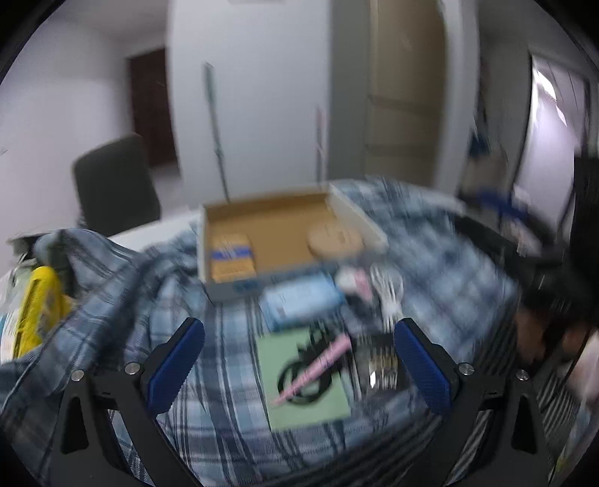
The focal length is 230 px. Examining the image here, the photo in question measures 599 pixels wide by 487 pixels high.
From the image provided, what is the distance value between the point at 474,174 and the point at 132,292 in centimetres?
218.3

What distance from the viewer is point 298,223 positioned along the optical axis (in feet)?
1.296

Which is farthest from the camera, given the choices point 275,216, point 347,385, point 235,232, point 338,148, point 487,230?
point 338,148

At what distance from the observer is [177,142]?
1098 millimetres

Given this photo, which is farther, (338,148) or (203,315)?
(338,148)

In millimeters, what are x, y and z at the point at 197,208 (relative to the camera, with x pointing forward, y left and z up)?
(1395, 669, 295)

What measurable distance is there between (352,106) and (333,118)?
0.817 feet

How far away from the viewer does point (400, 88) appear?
820 mm

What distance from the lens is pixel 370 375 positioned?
0.173 m

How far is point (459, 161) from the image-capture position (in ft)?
4.256

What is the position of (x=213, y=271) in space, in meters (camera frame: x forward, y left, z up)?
(0.272, 0.106, -0.022)

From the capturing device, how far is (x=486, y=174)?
1.489 meters

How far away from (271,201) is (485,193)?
332 mm

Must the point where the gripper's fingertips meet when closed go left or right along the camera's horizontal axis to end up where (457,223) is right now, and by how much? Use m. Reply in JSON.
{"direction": "right", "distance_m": 0.102}

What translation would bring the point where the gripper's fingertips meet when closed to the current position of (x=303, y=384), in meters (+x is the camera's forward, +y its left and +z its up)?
(0.040, -0.004, -0.074)

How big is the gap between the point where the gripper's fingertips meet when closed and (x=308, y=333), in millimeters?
101

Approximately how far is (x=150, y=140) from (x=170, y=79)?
110.25 inches

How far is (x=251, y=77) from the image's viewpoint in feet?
3.331

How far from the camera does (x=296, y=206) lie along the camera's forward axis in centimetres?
42.3

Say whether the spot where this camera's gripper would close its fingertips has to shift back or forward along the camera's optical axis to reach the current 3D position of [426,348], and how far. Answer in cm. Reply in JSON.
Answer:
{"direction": "back", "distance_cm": 5.3}

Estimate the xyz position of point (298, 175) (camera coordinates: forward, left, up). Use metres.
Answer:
(1.507, 0.004, 0.525)

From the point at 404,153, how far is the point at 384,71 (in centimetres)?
46.1

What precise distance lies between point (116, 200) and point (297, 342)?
38.67 inches

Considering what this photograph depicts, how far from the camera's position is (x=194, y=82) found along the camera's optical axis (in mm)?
923

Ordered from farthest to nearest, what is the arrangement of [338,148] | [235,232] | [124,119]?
[124,119] → [338,148] → [235,232]

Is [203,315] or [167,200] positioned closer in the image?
[203,315]

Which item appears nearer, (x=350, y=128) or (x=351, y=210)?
(x=351, y=210)
